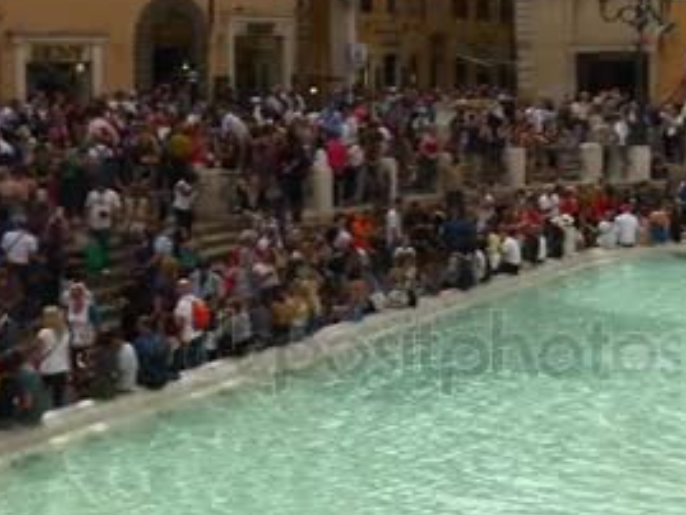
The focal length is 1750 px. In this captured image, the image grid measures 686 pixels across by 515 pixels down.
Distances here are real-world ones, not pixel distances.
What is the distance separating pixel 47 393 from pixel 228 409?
191cm

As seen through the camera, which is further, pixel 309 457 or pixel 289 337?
pixel 289 337

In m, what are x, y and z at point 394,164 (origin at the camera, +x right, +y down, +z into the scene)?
(0.80, -1.47, 27.52)

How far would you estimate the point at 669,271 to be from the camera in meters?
27.5

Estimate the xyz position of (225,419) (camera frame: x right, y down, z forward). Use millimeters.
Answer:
(-1146, 1586, 17280)

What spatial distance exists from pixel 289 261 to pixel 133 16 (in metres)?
11.7

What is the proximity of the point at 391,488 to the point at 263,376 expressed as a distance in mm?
4649

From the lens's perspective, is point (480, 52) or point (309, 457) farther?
point (480, 52)

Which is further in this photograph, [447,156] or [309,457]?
[447,156]

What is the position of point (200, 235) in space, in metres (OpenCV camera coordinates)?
(-1.91, -0.29, 23.58)

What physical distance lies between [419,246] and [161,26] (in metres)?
10.1

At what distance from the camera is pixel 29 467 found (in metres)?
15.4

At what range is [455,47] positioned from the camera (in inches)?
1993

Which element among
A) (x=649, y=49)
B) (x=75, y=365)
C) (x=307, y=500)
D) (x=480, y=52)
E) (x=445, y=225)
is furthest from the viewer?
(x=480, y=52)

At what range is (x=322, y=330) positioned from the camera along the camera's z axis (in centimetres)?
2101

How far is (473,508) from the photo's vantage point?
14.0 m

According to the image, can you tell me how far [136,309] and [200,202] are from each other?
5.46m

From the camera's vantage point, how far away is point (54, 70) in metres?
30.7

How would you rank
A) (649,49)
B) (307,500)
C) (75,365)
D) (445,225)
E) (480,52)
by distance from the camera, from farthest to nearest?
(480,52)
(649,49)
(445,225)
(75,365)
(307,500)

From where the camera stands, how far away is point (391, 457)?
15.7 m

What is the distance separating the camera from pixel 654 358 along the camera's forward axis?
20.1m

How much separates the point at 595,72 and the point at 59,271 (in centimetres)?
2705

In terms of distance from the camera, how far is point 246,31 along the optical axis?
115 feet
